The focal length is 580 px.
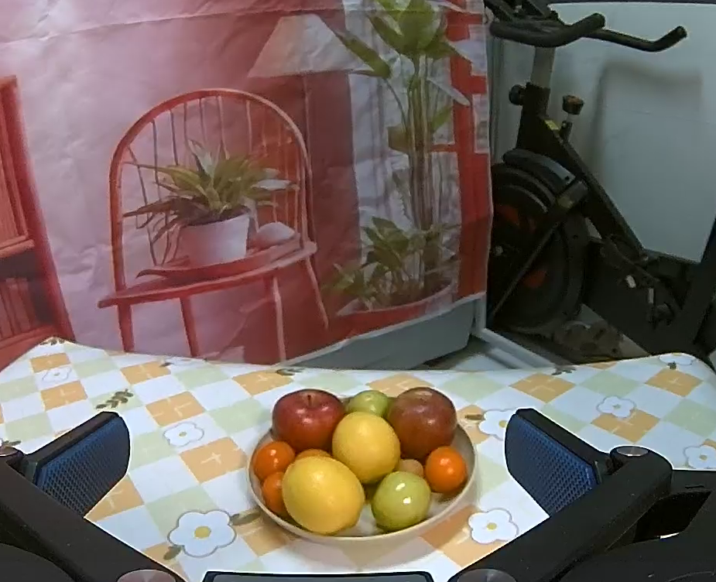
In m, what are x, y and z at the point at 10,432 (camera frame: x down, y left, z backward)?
(0.163, 0.390, -0.556)

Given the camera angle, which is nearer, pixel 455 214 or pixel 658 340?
pixel 658 340

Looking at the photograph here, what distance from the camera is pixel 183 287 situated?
107.6 centimetres

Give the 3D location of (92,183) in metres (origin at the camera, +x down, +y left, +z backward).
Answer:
(-0.188, 0.460, -0.919)

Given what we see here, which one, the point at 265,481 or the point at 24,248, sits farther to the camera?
the point at 24,248

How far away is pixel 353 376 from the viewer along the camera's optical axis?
2.176 ft

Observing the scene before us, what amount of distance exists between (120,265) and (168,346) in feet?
0.64

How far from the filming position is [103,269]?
38.41 inches

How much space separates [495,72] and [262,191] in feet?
2.40

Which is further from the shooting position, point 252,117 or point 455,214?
point 455,214

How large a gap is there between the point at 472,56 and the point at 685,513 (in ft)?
4.46

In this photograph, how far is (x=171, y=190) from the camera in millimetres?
1005

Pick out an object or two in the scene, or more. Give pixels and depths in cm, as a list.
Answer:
- pink printed backdrop [190,48]: 94.0 cm
- exercise bike [615,218]: 123.0 cm
- table [159,420]: 58.7 cm

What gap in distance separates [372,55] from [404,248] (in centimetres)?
44.9

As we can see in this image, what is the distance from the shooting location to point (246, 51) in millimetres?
998

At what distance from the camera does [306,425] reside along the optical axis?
488 mm

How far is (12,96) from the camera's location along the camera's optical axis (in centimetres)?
79.2

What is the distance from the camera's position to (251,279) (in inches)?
45.26
